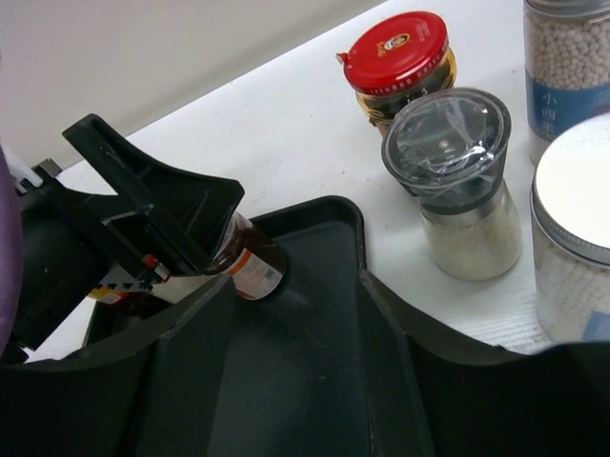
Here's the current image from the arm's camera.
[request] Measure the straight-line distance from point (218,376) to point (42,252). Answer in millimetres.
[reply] 130
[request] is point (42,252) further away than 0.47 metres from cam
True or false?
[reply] False
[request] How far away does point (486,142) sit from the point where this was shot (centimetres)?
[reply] 17.2
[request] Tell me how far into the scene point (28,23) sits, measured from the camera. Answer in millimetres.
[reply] 546
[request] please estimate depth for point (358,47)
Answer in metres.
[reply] 0.246
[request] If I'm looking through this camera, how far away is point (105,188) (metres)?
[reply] 0.637
